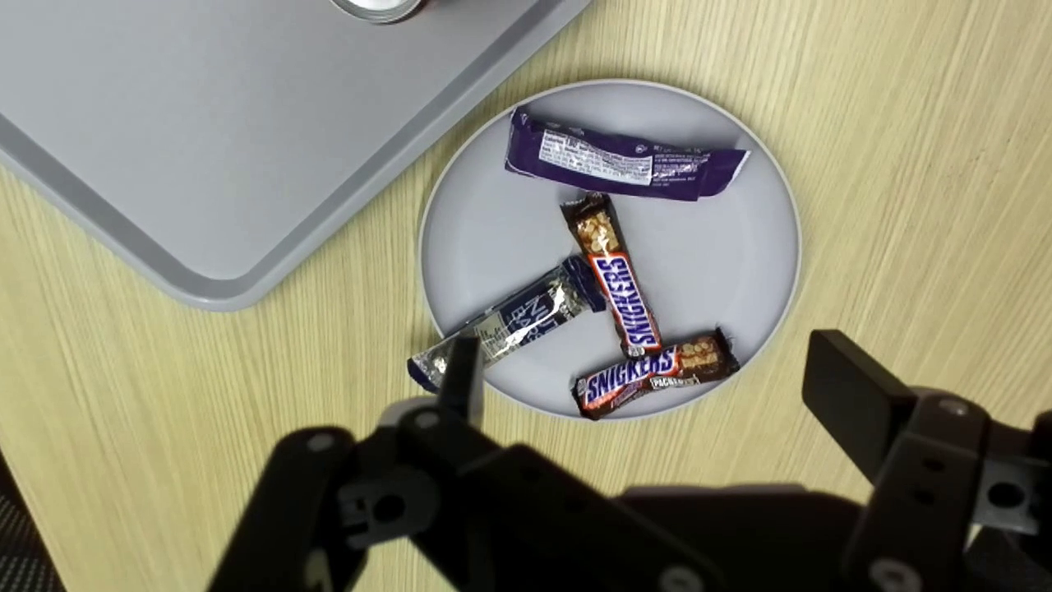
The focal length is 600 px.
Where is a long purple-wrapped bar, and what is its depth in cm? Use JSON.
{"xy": [620, 161], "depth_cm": 37.2}
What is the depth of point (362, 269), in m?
0.45
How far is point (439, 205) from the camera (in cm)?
40.9
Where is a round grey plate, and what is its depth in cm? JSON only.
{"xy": [722, 262], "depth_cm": 42.6}
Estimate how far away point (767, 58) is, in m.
0.36
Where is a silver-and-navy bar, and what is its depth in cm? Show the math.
Position in the image: (514, 322)
Opposite edges: (408, 370), (594, 279)
Span in pixels = √((594 − 408)² + (370 − 279)²) = 207 px
Physical span ≈ 15.7 cm
Depth = focal length × physical span / span in pixels = 600 × 15.7 / 207 = 45.5 cm
